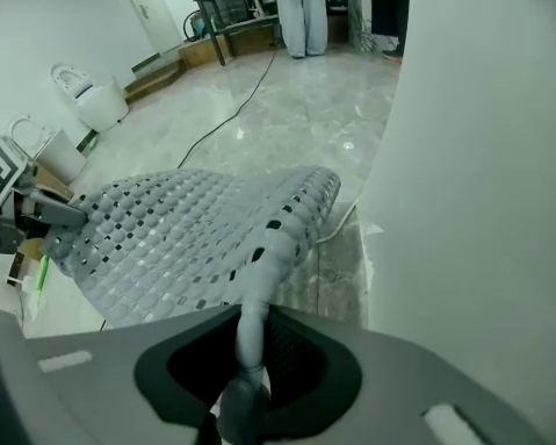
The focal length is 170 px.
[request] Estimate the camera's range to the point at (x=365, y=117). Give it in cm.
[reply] 62.6cm.
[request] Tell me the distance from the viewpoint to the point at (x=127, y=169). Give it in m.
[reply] 0.713m.
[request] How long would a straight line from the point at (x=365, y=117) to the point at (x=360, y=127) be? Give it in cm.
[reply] 8.1cm.
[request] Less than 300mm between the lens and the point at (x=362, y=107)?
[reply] No.
